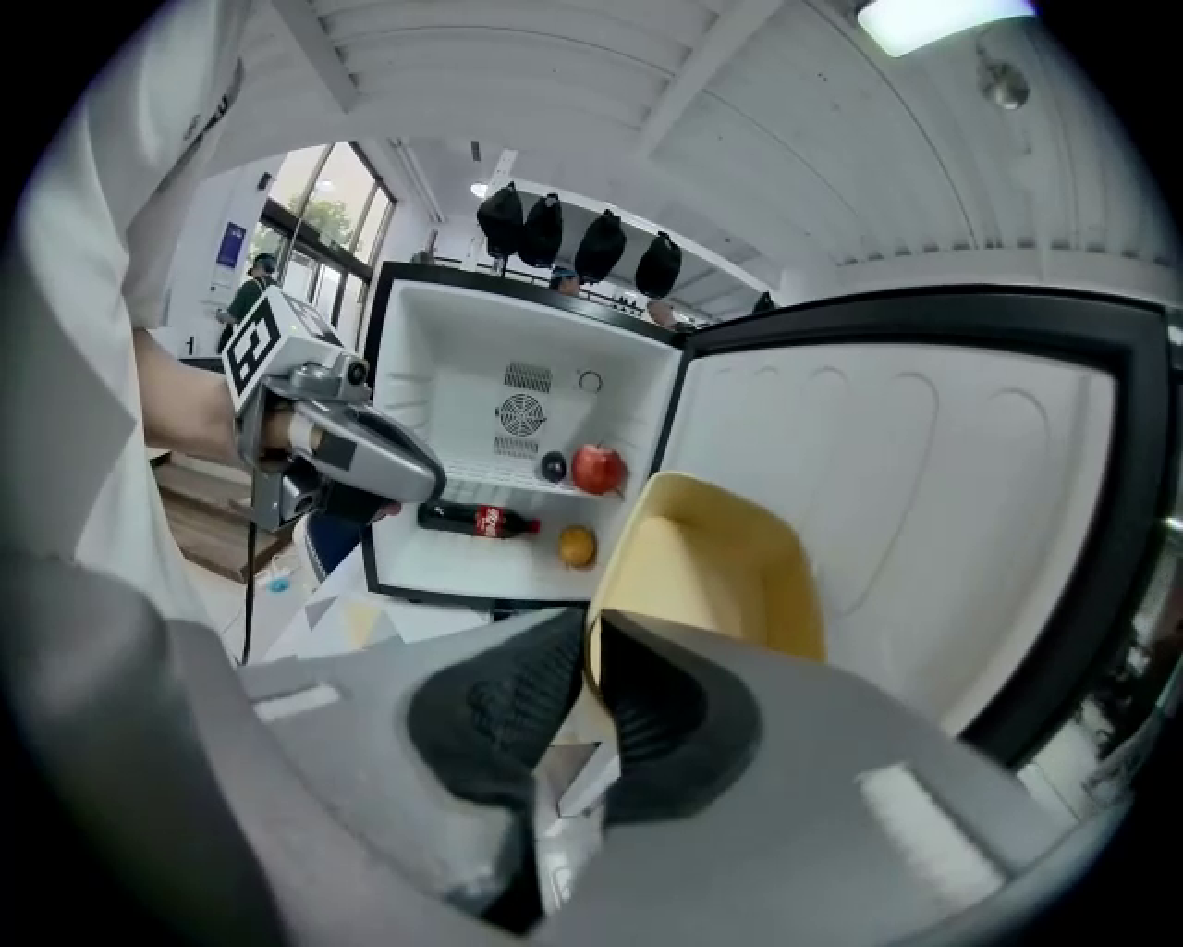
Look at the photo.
[request] Would you mind estimating how wide the red apple is? A rough figure will do.
[reply] Probably around 79 mm.
[request] The cola bottle located at column 450, row 518 is how far from the red apple located at column 597, row 468? A rough figure will do.
[reply] I get 324 mm.
[request] Tell me how far into the scene the red apple sits, measured from the camera. A rough figure will do.
[reply] Maybe 414 mm.
[request] What's the camera depth reading for the cola bottle? A rough figure will do.
[reply] Around 515 mm.
